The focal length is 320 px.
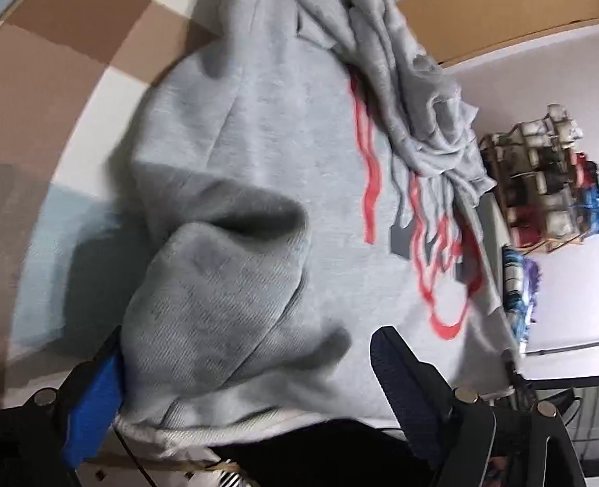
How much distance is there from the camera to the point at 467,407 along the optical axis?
0.252 feet

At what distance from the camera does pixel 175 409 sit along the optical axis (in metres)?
0.10

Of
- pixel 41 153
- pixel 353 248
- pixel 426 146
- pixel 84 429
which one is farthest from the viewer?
pixel 426 146

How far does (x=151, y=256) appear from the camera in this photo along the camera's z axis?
0.12m

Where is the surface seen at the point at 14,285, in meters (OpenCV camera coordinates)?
(-0.097, 0.015, 0.078)

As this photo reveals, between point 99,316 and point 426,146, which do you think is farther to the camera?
point 426,146

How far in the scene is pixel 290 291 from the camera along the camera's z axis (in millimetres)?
109

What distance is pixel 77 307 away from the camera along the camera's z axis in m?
0.10

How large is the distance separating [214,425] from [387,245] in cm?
19.3

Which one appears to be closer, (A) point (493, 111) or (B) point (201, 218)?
(B) point (201, 218)

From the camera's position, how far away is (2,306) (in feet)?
0.24

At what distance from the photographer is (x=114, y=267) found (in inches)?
4.28

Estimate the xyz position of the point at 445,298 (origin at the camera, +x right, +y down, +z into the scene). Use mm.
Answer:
(177, 64, 356)

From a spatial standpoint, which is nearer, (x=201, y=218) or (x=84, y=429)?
(x=84, y=429)

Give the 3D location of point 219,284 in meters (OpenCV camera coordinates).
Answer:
(-0.025, 0.013, 0.100)

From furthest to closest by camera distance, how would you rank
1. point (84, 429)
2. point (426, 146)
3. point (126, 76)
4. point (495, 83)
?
point (495, 83)
point (426, 146)
point (126, 76)
point (84, 429)

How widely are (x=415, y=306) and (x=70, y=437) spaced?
0.936 ft

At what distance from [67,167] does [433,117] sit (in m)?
0.28

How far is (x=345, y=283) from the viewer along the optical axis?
207 mm

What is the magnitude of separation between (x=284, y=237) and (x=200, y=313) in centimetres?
3.9

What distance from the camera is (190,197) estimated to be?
11.3cm

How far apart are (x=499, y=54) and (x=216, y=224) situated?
251.4 cm

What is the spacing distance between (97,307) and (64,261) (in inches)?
0.85
